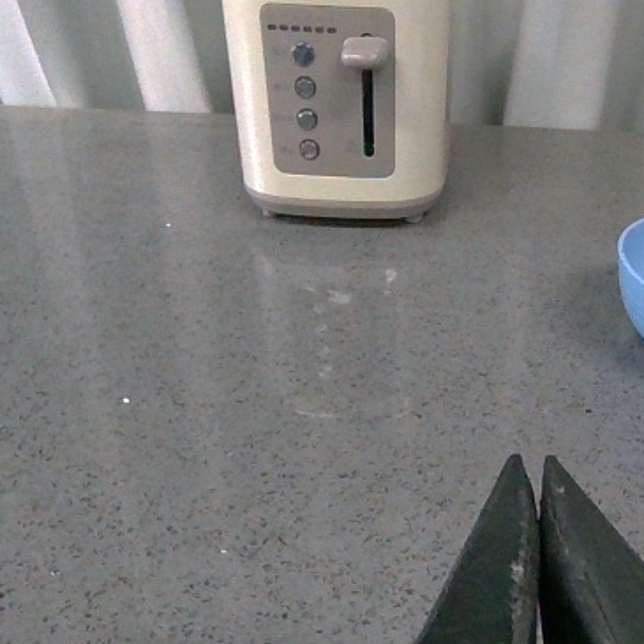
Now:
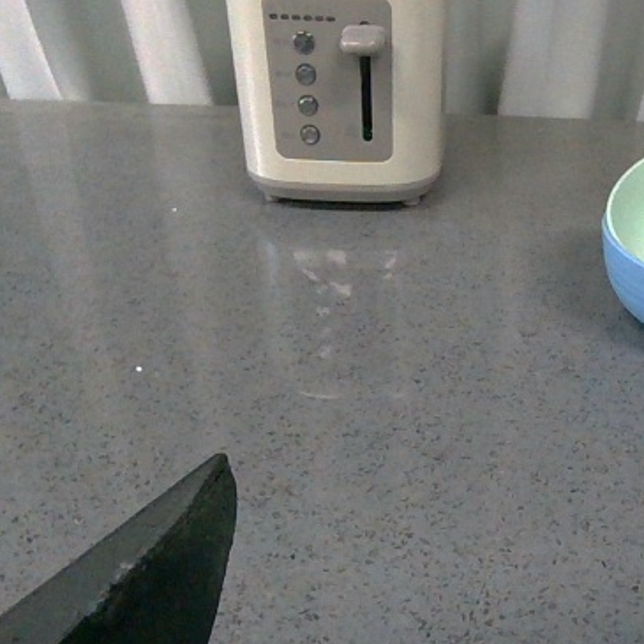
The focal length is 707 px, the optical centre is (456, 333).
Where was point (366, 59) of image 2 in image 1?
[368, 72]
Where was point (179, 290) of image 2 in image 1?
[170, 312]
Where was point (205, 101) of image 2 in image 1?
[203, 109]
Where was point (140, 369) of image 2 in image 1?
[127, 400]
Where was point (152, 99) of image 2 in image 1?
[149, 107]
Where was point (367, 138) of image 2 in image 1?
[369, 154]
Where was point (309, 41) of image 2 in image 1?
[309, 53]
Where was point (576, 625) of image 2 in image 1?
out of view
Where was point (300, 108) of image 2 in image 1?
[299, 122]
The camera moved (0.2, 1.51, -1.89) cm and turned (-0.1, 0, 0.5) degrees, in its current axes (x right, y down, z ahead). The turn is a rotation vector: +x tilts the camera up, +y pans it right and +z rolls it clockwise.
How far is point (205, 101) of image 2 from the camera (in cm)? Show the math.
Match in image 1: (203, 109)
Lens distortion: small
With the camera's turn undone = (203, 109) rotated by (0.1, 0, -0.5) degrees = (201, 110)
Disparity in y = 110 - 101 = 9 px, too small to triangulate
Estimated depth ≈ 76.3 cm
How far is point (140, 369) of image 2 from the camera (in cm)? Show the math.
Match in image 1: (127, 400)
Lens distortion: small
With the camera's turn undone = (127, 400) rotated by (0.1, 0, -0.5) degrees = (128, 402)
Disparity in y = 402 - 369 = 33 px
Pixels from centre = 402 - 333 = 69 px
Depth = (focal length * move down - pixels from centre * move ahead) / disparity = (707 * 1.51 - 69 * (-1.89)) / 33 = (1067.57 - (-130.41)) / 33 = 1197.98 / 33 = 36.3 cm
